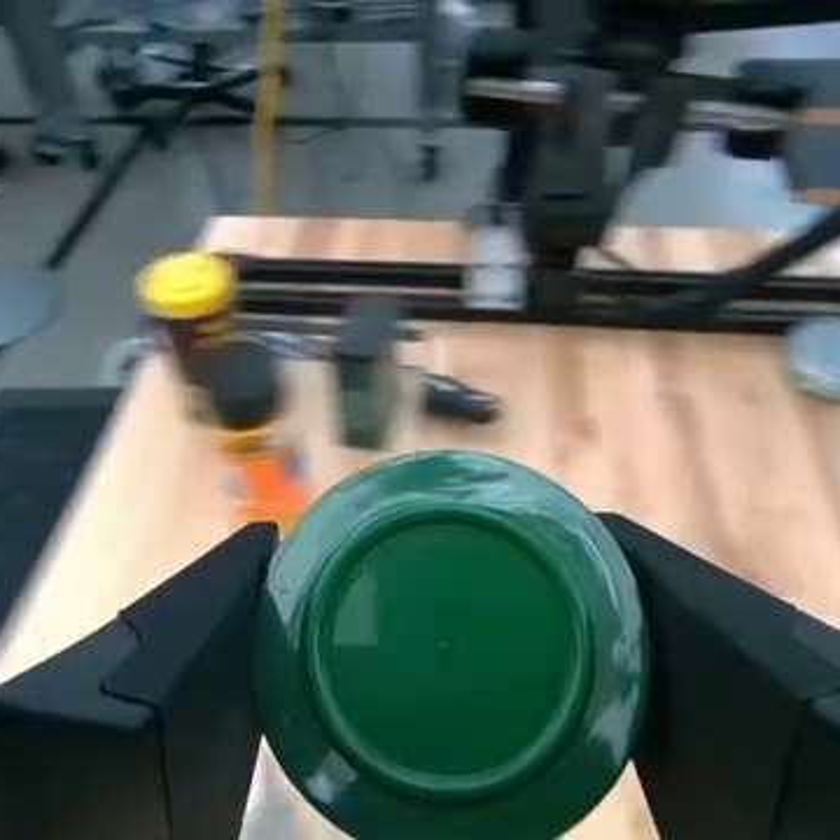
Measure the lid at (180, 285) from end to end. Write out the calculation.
Physical size ~ 5.4 cm
Endpoints: (141, 292), (234, 277)
Size in the image = sqrt((234 - 141)**2 + (292 - 277)**2) = 94 px
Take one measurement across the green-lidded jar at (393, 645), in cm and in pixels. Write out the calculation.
Physical size ~ 4.2 cm
Endpoints: (257, 645), (645, 645)
Size in the image = 645 - 257 = 388 px
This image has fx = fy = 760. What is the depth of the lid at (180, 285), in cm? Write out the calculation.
Depth = focal length * physical size / size in the image = 760 * 5.4 / 94 = 43.7 cm
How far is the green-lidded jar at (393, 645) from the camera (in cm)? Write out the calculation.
Depth = focal length * physical size / size in the image = 760 * 4.2 / 388 = 8.2 cm
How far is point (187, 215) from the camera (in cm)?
237.8
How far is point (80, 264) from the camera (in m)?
2.224
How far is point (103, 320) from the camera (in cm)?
203.4
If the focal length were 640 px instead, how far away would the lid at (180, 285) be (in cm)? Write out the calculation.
Depth = focal length * physical size / size in the image = 640 * 5.4 / 94 = 36.8 cm
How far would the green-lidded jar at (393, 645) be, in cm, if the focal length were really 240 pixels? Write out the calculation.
Depth = focal length * physical size / size in the image = 240 * 4.2 / 388 = 2.6 cm
